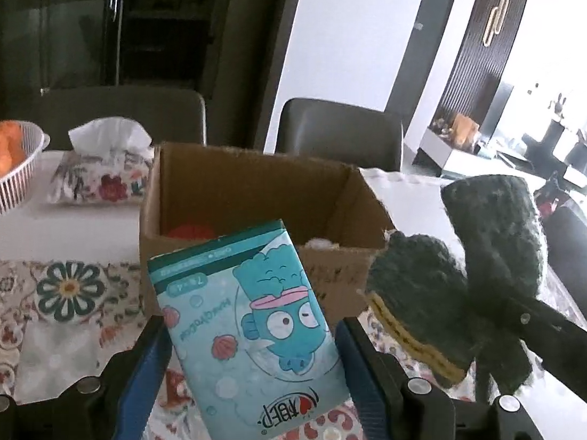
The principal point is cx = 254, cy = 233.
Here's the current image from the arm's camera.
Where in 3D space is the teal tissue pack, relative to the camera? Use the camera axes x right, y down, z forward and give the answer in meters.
(0.000, 0.030, 0.100)
